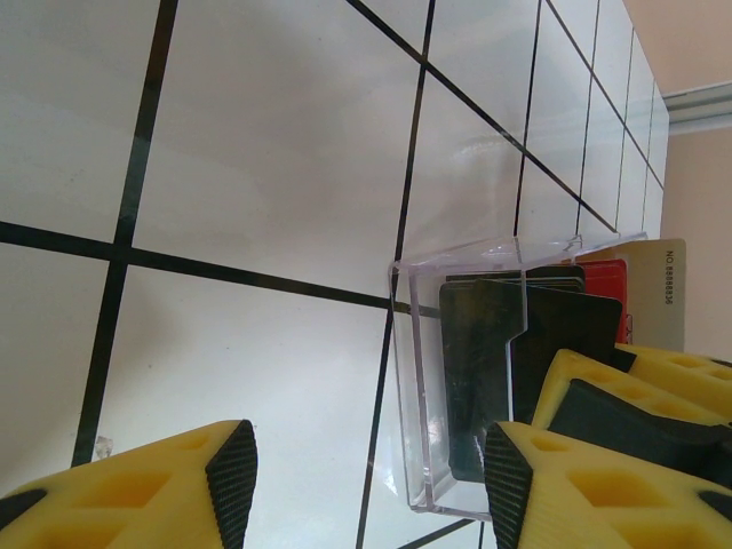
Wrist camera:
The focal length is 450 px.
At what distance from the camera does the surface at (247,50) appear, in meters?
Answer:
0.125 meters
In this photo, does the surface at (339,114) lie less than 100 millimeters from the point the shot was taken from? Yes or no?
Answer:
no
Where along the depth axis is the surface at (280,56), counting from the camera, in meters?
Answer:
0.133 meters
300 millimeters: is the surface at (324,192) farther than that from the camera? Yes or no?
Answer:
no
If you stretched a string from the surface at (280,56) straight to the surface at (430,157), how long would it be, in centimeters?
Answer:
8.0 centimeters
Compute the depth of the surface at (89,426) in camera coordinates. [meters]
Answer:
0.100 meters
